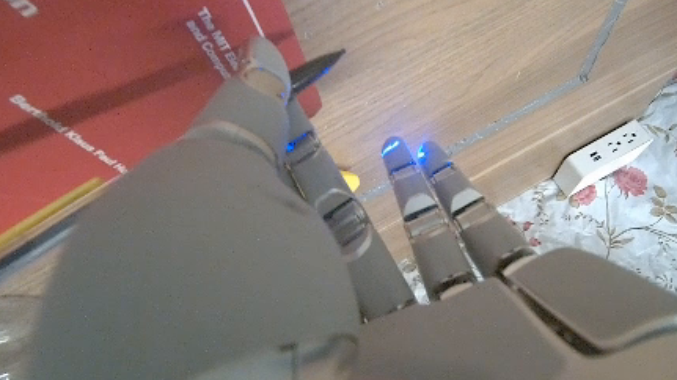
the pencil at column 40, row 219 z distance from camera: 191 millimeters.
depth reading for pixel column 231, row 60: 163 millimeters.
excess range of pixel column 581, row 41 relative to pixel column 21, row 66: 173 millimeters.
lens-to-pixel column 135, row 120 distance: 169 millimeters.
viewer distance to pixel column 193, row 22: 146 millimeters.
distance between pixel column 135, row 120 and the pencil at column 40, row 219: 72 millimeters.
